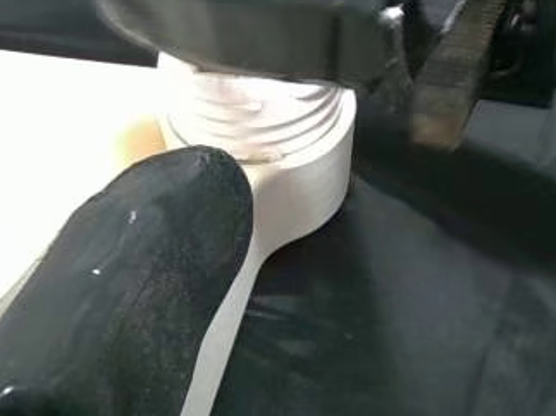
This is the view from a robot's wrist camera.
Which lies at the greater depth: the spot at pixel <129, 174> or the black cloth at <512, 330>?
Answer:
The black cloth at <512, 330> is the farther one.
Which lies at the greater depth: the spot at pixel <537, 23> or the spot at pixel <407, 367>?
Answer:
The spot at pixel <407, 367> is the farther one.
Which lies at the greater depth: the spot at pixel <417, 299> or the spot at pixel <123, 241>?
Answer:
The spot at pixel <417, 299> is the farther one.
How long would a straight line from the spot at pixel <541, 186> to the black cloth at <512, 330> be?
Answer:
I'd say 2.1 inches.
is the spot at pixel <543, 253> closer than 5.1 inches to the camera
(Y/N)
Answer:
N.
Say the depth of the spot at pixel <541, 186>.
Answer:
The depth is 8.6 inches.
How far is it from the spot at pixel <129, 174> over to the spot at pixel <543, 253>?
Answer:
That's roughly 6.2 inches.
